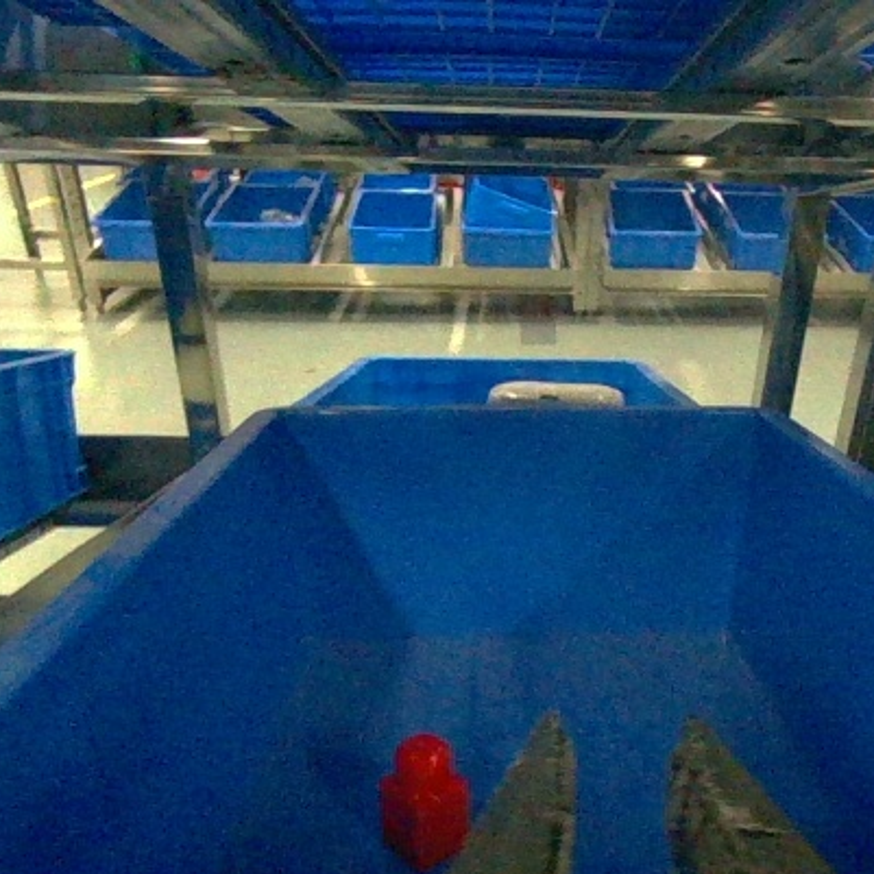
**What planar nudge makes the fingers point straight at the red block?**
Left 0.064 meters, then down 0.230 meters.

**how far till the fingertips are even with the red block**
Approximately 0.206 meters.

